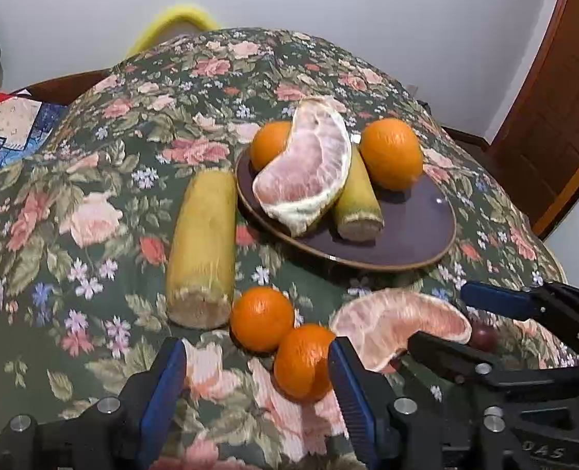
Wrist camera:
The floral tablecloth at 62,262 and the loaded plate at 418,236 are 25.8cm apart.
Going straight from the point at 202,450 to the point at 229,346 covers 5.9cm.
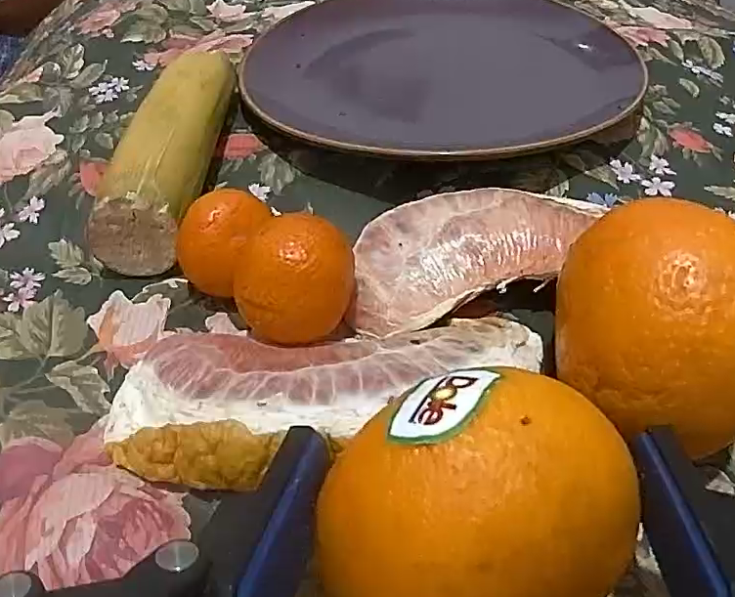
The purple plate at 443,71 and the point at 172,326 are 18.2cm apart.
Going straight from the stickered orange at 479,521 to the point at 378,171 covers 17.1cm.
